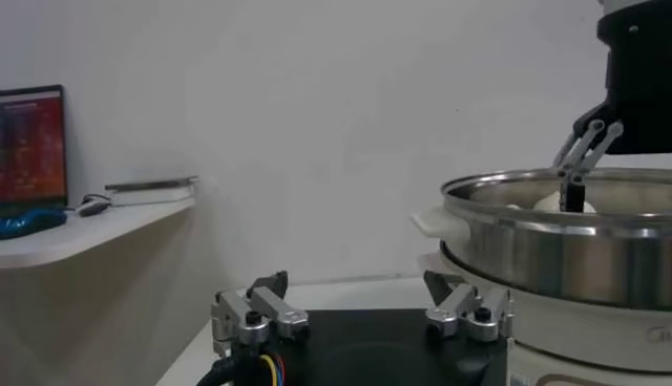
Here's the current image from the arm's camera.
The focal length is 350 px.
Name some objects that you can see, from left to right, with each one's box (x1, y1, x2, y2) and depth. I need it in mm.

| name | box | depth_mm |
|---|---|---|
| blue computer mouse | [0, 209, 67, 240] | 490 |
| black computer mouse | [77, 200, 111, 217] | 606 |
| white electric cooker | [413, 169, 672, 386] | 273 |
| stainless steel steamer pot | [439, 169, 672, 309] | 261 |

